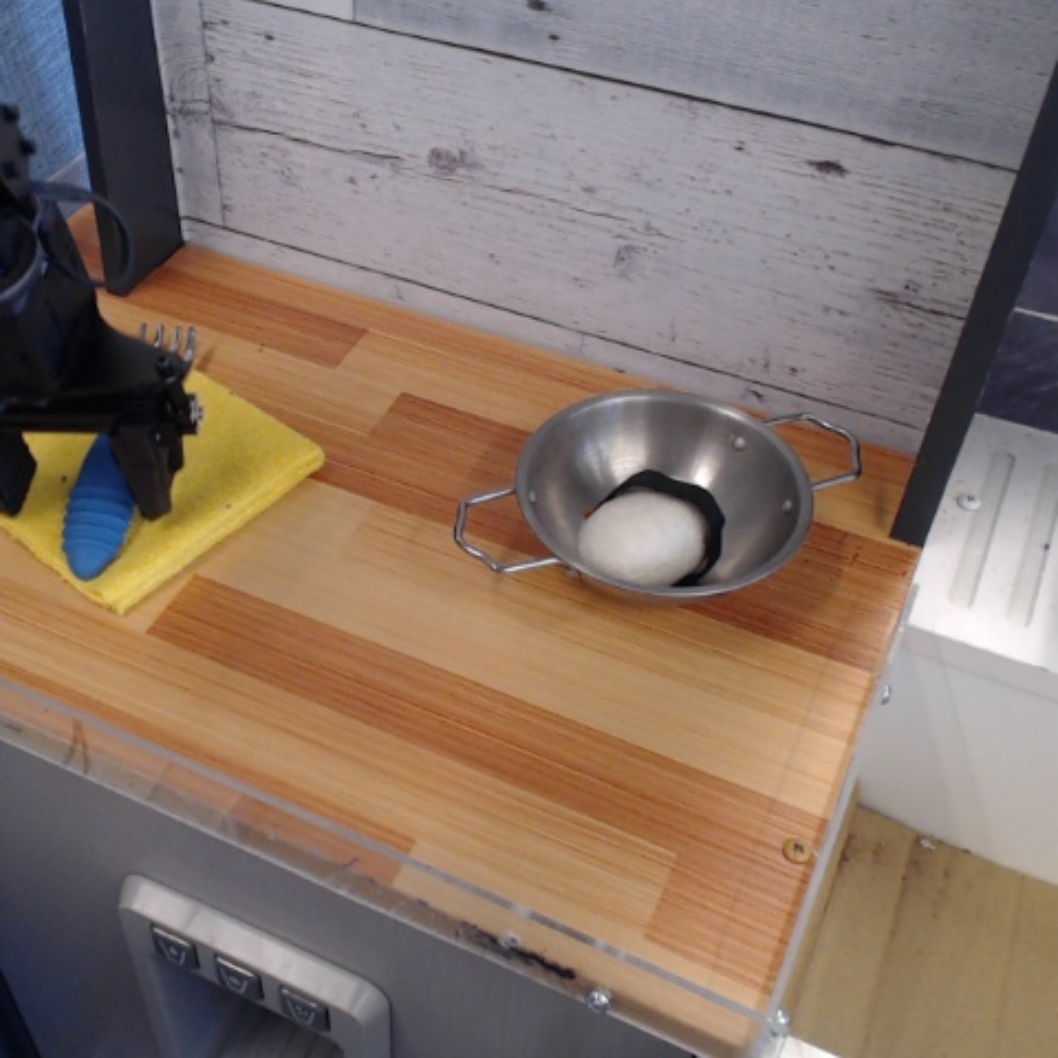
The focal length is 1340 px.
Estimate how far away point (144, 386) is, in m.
0.416
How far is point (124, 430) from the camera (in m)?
0.425
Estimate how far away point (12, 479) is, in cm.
47.1
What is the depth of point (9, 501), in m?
0.470
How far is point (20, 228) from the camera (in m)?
0.393
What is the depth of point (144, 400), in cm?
42.4
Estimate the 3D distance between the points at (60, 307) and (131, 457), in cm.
5.3
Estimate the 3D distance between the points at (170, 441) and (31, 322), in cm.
6.5
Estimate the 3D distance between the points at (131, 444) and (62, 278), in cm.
5.5
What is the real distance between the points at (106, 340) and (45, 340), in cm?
2.6
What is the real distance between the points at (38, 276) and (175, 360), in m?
0.050
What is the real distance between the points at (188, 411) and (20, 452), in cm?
8.4
